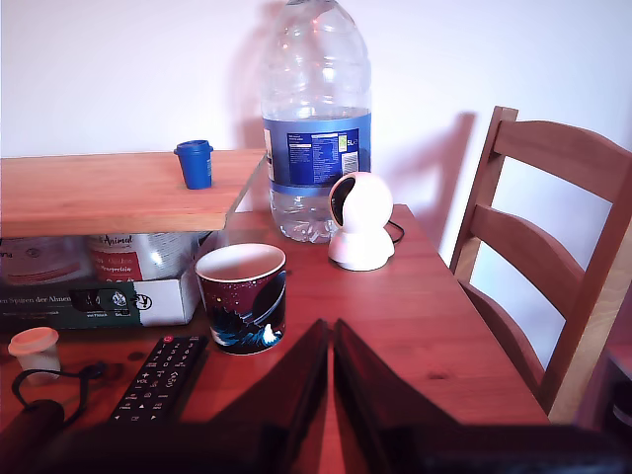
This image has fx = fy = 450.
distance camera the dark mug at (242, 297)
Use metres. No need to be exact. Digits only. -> 0.40
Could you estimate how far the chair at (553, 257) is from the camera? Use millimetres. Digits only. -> 576
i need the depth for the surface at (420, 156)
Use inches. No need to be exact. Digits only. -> 32
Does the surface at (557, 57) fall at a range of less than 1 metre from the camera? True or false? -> True
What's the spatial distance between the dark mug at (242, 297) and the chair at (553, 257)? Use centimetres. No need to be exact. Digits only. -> 41
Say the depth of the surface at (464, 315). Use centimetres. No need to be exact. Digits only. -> 49
